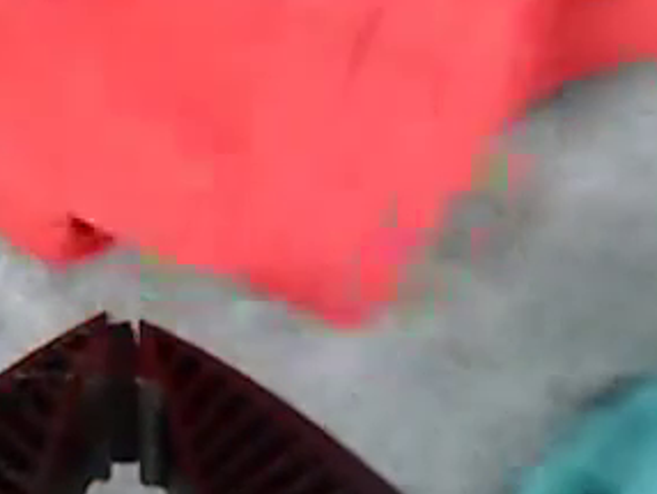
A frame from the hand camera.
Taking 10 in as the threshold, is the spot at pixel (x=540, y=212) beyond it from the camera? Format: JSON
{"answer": false}
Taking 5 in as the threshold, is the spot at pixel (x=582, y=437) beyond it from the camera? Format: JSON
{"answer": true}
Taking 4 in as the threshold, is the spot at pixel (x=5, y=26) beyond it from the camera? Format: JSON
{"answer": true}
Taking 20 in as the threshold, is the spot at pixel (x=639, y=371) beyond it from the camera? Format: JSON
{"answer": false}
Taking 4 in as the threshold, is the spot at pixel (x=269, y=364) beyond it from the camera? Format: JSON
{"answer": true}
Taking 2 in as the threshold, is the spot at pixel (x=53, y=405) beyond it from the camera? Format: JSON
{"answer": true}
